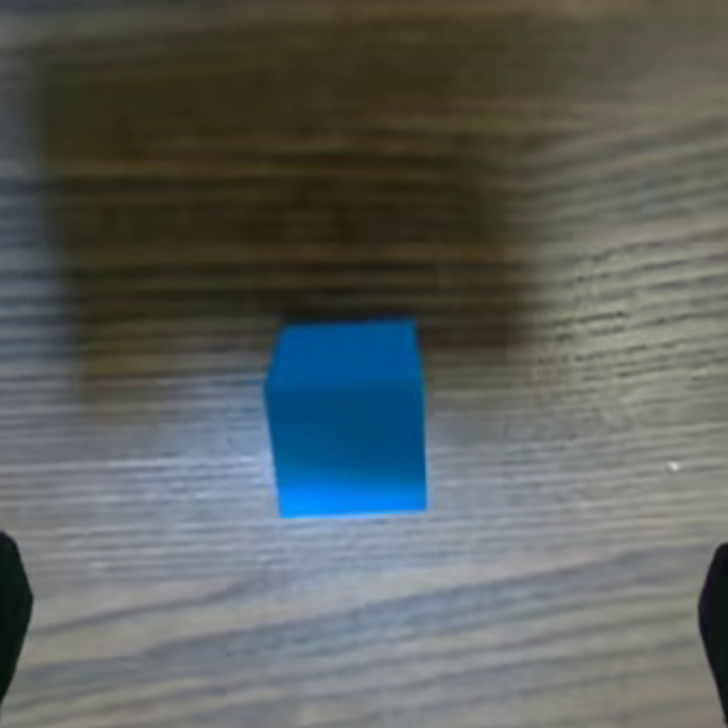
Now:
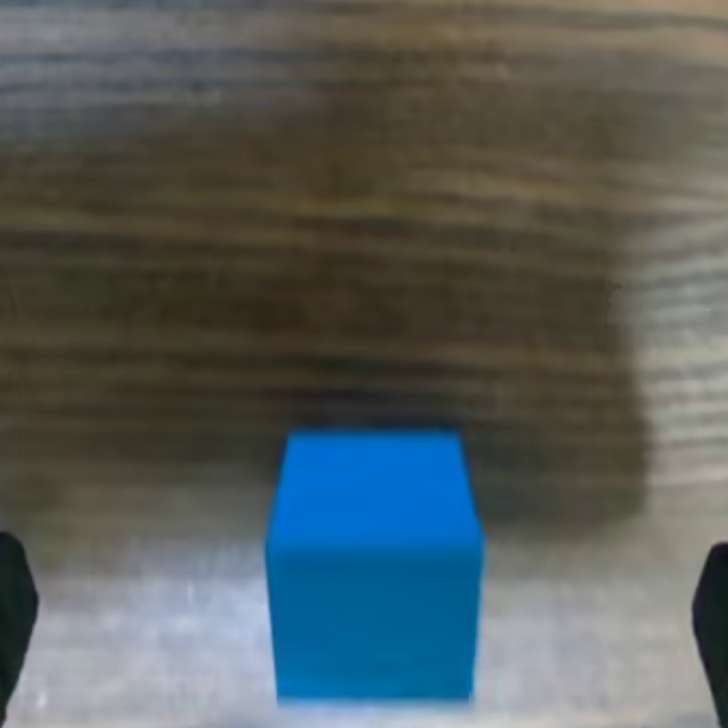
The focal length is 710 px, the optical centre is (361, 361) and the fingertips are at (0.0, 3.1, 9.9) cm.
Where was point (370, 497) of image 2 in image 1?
[342, 359]
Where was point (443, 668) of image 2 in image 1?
[400, 480]
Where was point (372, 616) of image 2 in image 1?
[346, 441]
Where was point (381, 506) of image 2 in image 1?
[350, 363]
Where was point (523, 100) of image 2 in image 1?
[438, 54]
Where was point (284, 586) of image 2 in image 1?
[281, 426]
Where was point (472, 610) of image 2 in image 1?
[418, 433]
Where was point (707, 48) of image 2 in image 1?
[568, 5]
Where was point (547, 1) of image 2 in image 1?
out of view
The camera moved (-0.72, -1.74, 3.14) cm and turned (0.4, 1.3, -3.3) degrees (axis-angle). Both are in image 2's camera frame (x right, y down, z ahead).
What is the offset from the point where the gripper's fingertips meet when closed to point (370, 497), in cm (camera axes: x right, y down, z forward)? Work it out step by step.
Same point in image 1: (342, 359)
Lens distortion: small
Without the rotation = (342, 359) rotated by (-0.4, -1.3, 3.3) degrees = (326, 362)
Shift in y = 362 - 497 = -135 px
Pixels from centre = 362 - 361 = 1 px
Depth = (focal length × move down - pixels from centre × move ahead) / shift = (710 × (-1.74) - 1 × 3.14) / (-135) = (-1235.4 - 3.14) / (-135) = -1238.54 / (-135) = 9.2 cm
Right of the camera = (x - centre x) × depth / focal length = (370 - 361) × 9.2 / 710 = 0.1 cm
Down from the camera = (y - centre y) × depth / focal length = (497 - 361) × 9.2 / 710 = 1.8 cm
From the fingertips = (right, down, depth) - fingertips = (0.1, 1.8, 9.2) - (0.0, 3.1, 9.9) = (0.1, -1.3, -0.7) cm
Would closing now pinch that exact spot? maybe
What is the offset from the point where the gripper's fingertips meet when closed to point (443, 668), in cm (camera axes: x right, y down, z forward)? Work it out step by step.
Same point in image 1: (400, 480)
Lens distortion: small
Without the rotation = (400, 480) rotated by (-0.4, -1.3, 3.3) degrees = (377, 487)
Shift in y = 487 - 668 = -181 px
Pixels from centre = 487 - 361 = 126 px
Depth = (focal length × move down - pixels from centre × move ahead) / shift = (710 × (-1.74) - 126 × 3.14) / (-181) = (-1235.4 - 395.64) / (-181) = -1631.04 / (-181) = 9.0 cm
Right of the camera = (x - centre x) × depth / focal length = (443 - 361) × 9.0 / 710 = 1.0 cm
Down from the camera = (y - centre y) × depth / focal length = (668 - 361) × 9.0 / 710 = 3.9 cm
From the fingertips = (right, down, depth) - fingertips = (1.0, 3.9, 9.0) - (0.0, 3.1, 9.9) = (1.0, 0.8, -0.9) cm
Would closing now pinch that exact spot? yes
